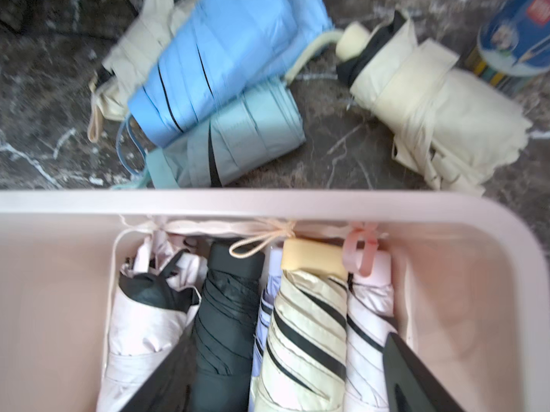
Distance of the spot at 489,77 from the lens? Answer in cm. Format: JSON
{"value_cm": 22.7}
What's the depth to the spot at 140,332? Answer in cm. Format: JSON
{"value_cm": 19.7}
From this vantage point, how far off is the spot at 15,92? Answer in cm. Format: JSON
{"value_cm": 34.0}
camera-to-spot at 379,9 minus camera-to-spot at 139,201? Answer in cm. Format: JSON
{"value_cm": 13.8}
how far the spot at 379,9 from the spot at 15,92
Answer in cm. Format: JSON
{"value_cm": 45.8}
how far away is the spot at 165,138 from the camera in this shot
Answer in cm. Format: JSON
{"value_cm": 24.7}
Estimate how far from the lens the spot at 414,59 is. Answer in cm. Format: JSON
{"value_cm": 20.4}
Distance, the spot at 165,138 to the spot at 414,59? Answer in cm. Format: JSON
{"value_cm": 22.5}
